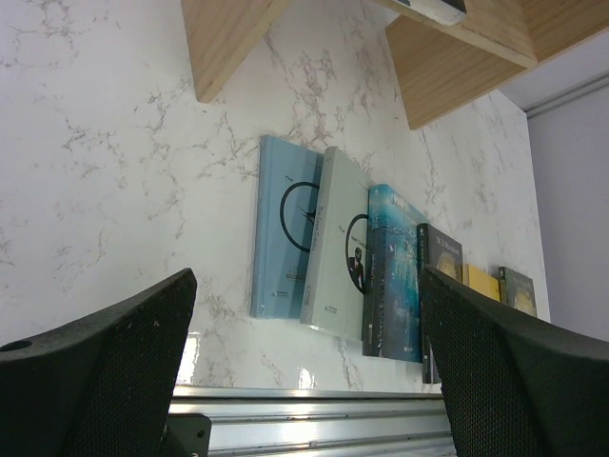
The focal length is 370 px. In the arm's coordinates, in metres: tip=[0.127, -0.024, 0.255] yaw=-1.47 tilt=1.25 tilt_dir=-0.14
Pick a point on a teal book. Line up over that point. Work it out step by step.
Teal book: pixel (290, 168)
Spot straight below the gripper: (149, 313)
Offset right in the picture ≈ 0.142 m
Offset up in the picture ≈ 0.179 m
Picture right, in the arm's axes = (cos(yaw), sin(yaw)) = (cos(-1.47), sin(-1.47)) = (0.101, -0.995)
Picture up, in the arm's axes = (-sin(yaw), cos(yaw)) = (0.995, 0.101)
Move = offset right * picture right + offset up * picture up = 0.142 * (0.101, -0.995) + 0.179 * (0.995, 0.101) = (0.192, -0.123) m
Goal = tip + move = (0.127, -0.024) + (0.192, -0.123) = (0.319, -0.147) m
Distance to move = sqrt(0.192^2 + (-0.123)^2) = 0.228 m
Lined up to begin with (within 0.02 m)? 0.228 >= 0.02, so no
